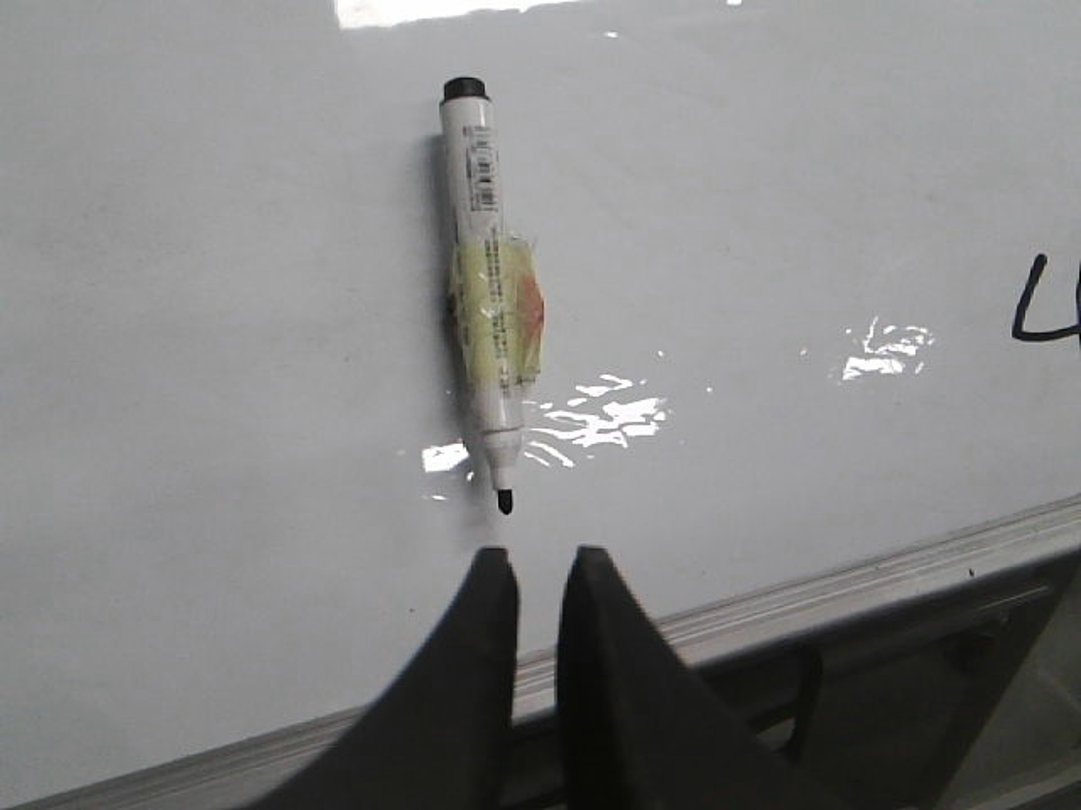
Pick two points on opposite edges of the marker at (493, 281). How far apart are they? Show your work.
True span: about 10.9 cm
Edges: (458, 78), (521, 442)
Span in the image = sqrt((521 - 458)^2 + (442 - 78)^2) = 369 px
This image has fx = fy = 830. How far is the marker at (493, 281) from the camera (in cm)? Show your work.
Depth = focal length * true span / span in the image = 830 * 10.9 / 369 = 24.5 cm
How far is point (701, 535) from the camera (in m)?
0.285
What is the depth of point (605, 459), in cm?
27.8
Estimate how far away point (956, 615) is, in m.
0.396
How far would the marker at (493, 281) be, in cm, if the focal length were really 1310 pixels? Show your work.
Depth = focal length * true span / span in the image = 1310 * 10.9 / 369 = 38.7 cm
